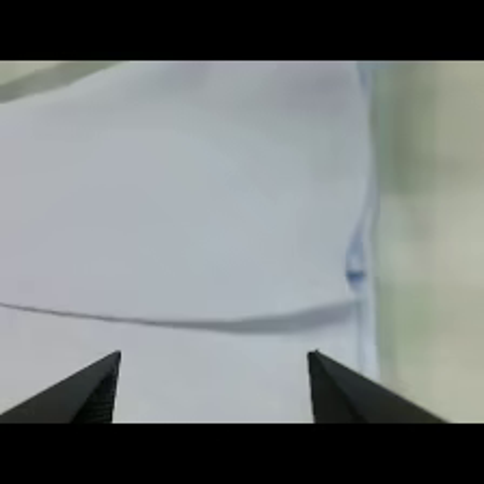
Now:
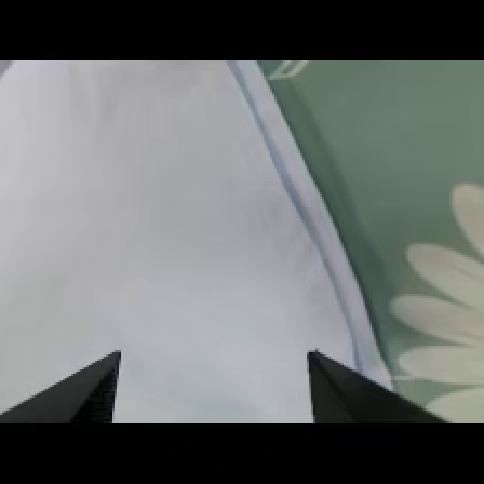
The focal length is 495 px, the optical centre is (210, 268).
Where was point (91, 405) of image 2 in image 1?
on the gripper
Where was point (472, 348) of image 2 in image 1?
out of view
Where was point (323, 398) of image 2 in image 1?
on the gripper
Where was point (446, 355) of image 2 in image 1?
out of view
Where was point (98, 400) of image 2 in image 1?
on the gripper
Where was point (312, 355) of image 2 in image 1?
on the gripper
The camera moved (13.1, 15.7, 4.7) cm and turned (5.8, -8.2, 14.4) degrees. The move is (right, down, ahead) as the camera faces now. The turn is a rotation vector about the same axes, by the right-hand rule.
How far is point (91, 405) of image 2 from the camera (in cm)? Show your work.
Match in image 1: it moves with the camera, so can't triangulate
Depth ≈ 15.9 cm
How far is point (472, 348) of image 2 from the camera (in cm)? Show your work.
Match in image 1: out of view, so can't triangulate
Depth ≈ 16.2 cm
